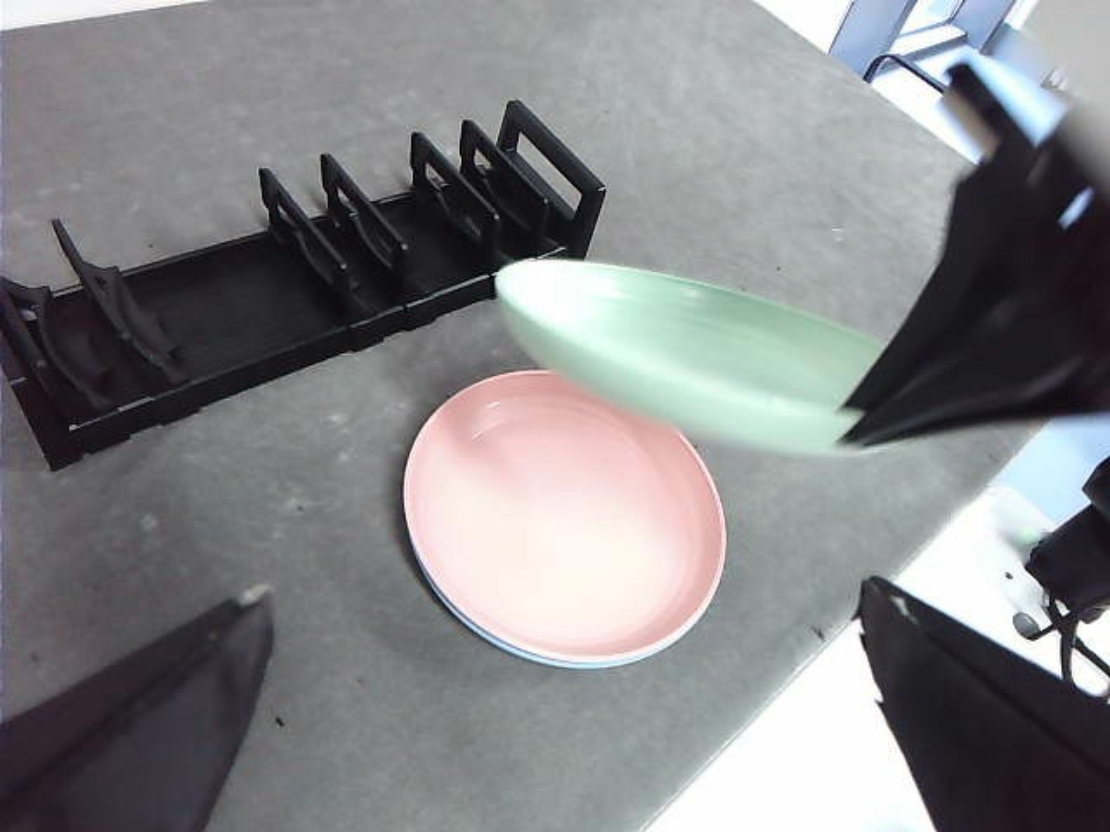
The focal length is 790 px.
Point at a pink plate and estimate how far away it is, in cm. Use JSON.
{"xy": [564, 515], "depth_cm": 50.5}
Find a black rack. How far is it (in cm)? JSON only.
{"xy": [117, 354], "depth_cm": 48.6}
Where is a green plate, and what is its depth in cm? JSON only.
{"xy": [757, 356], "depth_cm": 38.2}
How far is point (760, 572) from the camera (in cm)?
52.1
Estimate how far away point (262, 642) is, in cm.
12.1
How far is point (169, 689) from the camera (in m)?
0.096
